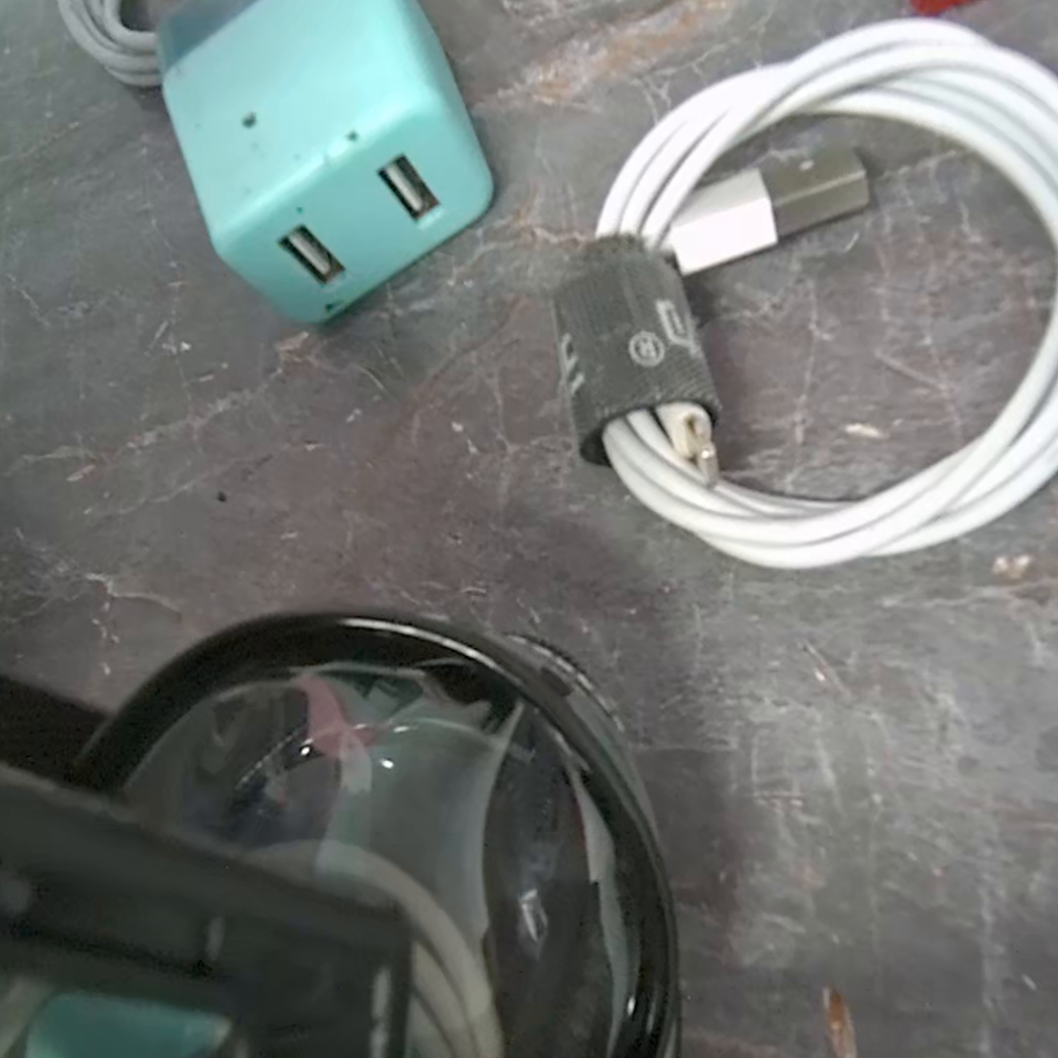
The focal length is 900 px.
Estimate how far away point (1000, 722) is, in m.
0.104
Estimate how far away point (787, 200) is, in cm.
11.8
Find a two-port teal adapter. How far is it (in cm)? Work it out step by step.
Location: (299, 100)
Edge pixels: (191, 182), (438, 44)
Size in pixels = sqrt((438 - 191)**2 + (182 - 44)**2) = 283 px
Physical size ~ 4.1 cm
Depth = focal length * physical size / size in pixels = 900 * 4.1 / 283 = 13.0 cm
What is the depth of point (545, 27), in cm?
15.3
